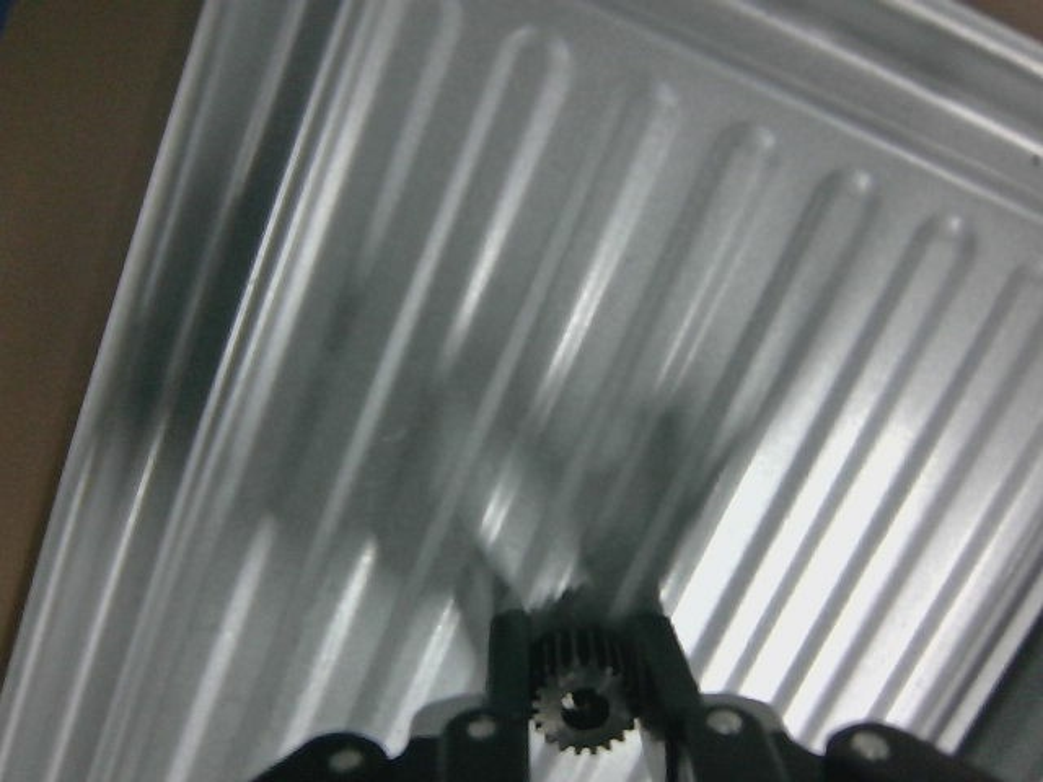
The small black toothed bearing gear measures 16 mm across.
